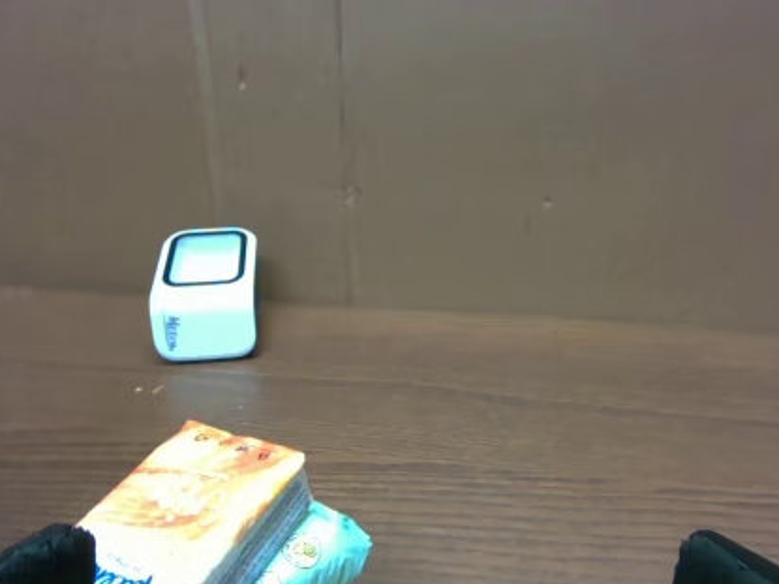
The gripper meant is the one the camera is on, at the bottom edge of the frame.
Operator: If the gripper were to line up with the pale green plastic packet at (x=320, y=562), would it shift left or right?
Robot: left
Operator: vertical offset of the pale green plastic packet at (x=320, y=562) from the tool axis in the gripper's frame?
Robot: 7.8 centimeters down
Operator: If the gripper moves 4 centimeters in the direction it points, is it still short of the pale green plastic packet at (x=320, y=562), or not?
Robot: yes
